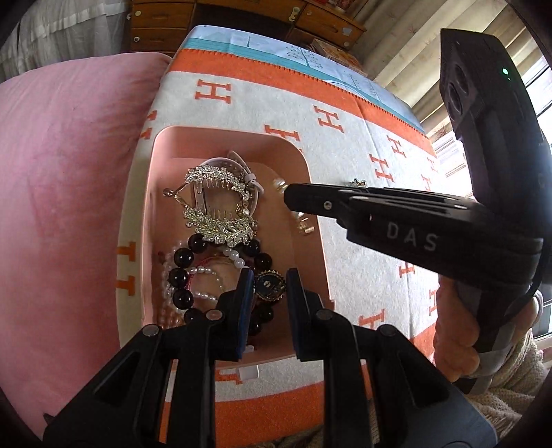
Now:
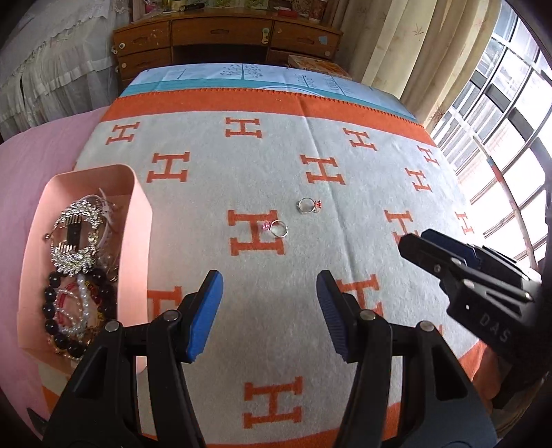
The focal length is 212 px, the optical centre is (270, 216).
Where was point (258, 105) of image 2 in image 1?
[332, 100]
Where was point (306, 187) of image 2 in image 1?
[376, 180]
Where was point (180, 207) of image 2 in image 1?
hidden
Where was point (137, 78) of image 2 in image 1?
[196, 31]
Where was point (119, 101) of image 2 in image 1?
[189, 53]
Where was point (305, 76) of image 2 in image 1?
[351, 76]
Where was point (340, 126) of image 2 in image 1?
[385, 133]
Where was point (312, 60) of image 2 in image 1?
[334, 48]
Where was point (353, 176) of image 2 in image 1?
[397, 176]
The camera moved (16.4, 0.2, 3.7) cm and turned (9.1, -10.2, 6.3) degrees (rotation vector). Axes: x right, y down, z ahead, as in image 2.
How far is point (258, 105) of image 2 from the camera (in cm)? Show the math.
In image 1: (332, 100)
Lens distortion: too large to triangulate
Estimated depth: about 28.9 cm
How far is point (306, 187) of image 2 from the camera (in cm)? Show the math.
In image 1: (376, 180)
Lens distortion: too large to triangulate
Estimated depth: about 22.1 cm
